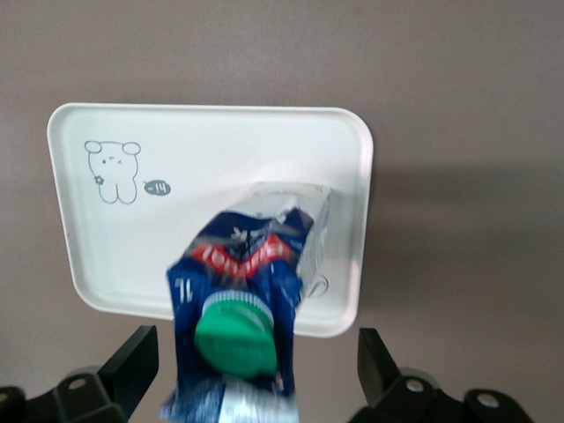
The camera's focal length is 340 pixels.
the point at <196, 262> distance from viewpoint ... 0.143 meters
the point at <208, 174> observed depth ... 0.325 meters
direct distance the point at <196, 262>–the point at <150, 295> ... 0.268 meters
the point at <297, 377> vs the point at <384, 13> farther ... the point at <297, 377>
distance camera to the point at <150, 295> ... 0.377 meters
estimated depth of the point at <70, 137> ... 0.337 meters
true distance the point at <384, 13> to the point at <70, 137> ... 0.311 meters
distance camera to the point at <123, 44> ... 0.304 meters
